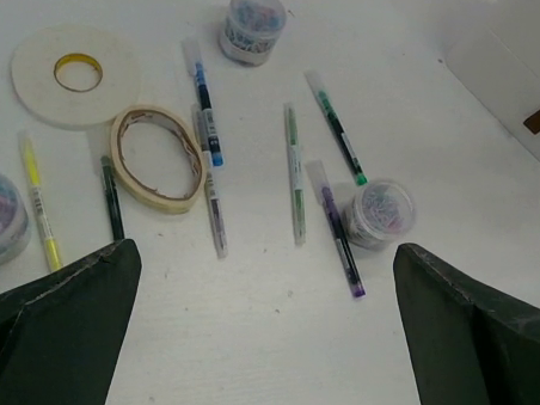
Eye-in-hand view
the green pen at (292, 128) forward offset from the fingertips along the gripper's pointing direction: 283 millimetres
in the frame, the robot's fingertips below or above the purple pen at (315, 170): below
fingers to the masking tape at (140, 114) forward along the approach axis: 249 millimetres
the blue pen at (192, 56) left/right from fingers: 88 millimetres left
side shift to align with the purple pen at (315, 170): 39 millimetres right
